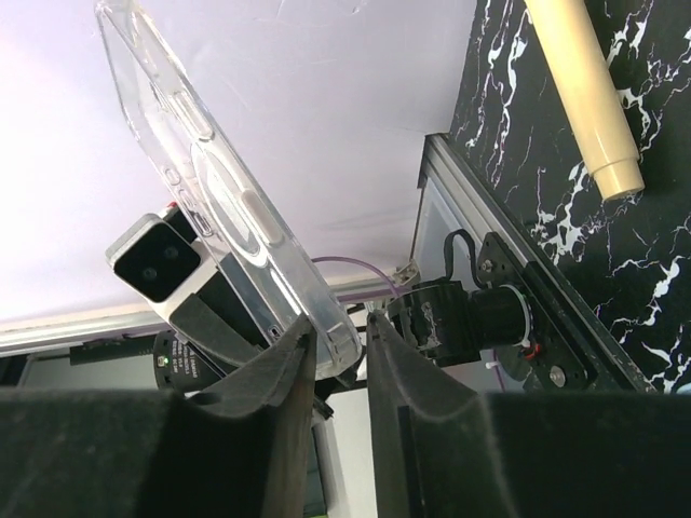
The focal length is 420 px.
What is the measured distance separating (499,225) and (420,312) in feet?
0.527

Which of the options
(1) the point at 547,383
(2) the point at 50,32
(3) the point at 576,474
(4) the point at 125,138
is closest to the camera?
(3) the point at 576,474

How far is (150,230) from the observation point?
254 mm

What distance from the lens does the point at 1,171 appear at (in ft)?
1.772

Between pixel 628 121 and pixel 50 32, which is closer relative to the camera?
pixel 628 121

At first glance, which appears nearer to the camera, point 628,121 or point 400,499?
point 400,499

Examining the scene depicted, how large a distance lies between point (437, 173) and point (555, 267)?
0.286 m

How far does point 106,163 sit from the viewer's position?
56.2cm

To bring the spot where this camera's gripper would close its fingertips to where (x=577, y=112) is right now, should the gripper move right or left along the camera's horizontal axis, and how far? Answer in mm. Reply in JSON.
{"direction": "right", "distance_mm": 164}

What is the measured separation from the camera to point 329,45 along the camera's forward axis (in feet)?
1.688

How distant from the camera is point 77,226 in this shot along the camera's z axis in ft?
2.030

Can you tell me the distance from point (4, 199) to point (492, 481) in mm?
724

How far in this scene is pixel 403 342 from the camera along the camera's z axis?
109 mm

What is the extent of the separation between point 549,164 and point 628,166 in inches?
4.24

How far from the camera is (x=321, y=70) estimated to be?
535 millimetres

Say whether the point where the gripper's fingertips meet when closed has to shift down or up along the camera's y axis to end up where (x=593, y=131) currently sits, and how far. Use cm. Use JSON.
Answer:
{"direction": "up", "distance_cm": 11.0}

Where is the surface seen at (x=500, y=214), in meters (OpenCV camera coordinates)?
(0.173, -0.055, 0.475)

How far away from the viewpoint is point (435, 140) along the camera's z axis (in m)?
0.627

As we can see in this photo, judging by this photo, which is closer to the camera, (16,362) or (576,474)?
(576,474)

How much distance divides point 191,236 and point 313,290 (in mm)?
157

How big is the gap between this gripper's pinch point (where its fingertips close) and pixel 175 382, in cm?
21.6

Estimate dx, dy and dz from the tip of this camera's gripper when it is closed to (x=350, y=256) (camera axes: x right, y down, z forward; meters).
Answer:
(0.009, -0.033, 0.637)

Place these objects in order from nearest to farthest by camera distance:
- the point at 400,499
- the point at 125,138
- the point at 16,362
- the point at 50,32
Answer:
1. the point at 400,499
2. the point at 50,32
3. the point at 125,138
4. the point at 16,362

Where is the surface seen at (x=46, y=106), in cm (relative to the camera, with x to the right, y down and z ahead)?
(-35.6, -18.7, 49.7)

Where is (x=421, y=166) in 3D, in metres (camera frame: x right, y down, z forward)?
(0.123, -0.158, 0.691)

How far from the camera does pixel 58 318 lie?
73.9 cm

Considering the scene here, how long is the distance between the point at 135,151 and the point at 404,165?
38.6 centimetres
